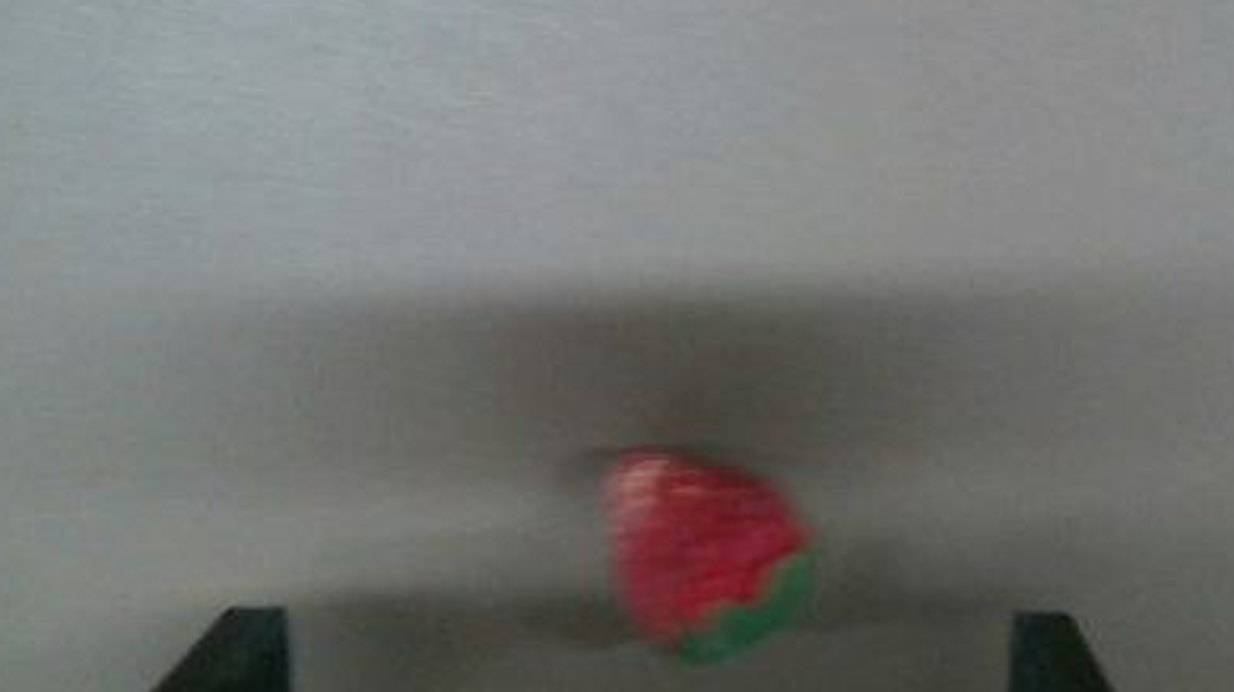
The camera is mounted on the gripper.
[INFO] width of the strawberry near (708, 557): 3 centimetres.
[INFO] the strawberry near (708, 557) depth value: 19 centimetres.
